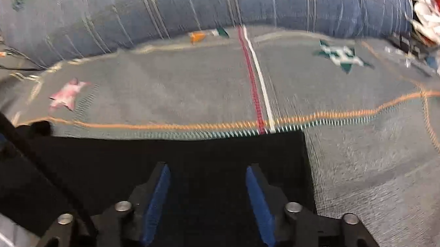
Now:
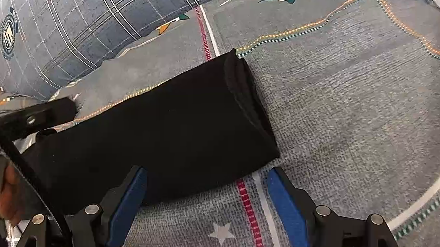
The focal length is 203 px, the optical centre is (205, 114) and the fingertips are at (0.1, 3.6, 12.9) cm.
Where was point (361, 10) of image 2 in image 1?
[409, 113]
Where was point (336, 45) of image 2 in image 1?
[382, 149]
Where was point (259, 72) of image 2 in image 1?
[314, 162]
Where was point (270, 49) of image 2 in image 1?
[326, 132]
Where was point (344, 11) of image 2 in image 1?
[396, 109]
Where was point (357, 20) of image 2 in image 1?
[403, 124]
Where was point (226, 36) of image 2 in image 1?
[279, 90]
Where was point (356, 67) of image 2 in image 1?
[393, 183]
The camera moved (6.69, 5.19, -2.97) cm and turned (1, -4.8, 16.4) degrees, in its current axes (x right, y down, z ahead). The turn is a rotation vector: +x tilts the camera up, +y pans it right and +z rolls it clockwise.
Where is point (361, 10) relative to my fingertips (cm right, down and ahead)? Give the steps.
Match in image 1: (409, 113)
Lens distortion: too large to triangulate
Depth by eye ≈ 16.6 cm
Right of the camera ≈ 19.0 cm
Down from the camera ≈ -12.7 cm
Offset = (right, down, depth) - fingertips = (19.0, -12.7, 16.6) - (0.1, 3.6, 12.9) = (18.9, -16.3, 3.7) cm
Is that point where the fingertips would close? no
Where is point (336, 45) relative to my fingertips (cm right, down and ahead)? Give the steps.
Match in image 1: (382, 149)
Lens distortion: too large to triangulate
Depth by eye ≈ 16.1 cm
Right of the camera ≈ 13.0 cm
Down from the camera ≈ -6.9 cm
Offset = (right, down, depth) - fingertips = (13.0, -6.9, 16.1) - (0.1, 3.6, 12.9) = (12.9, -10.5, 3.2) cm
Is that point where the fingertips would close? no
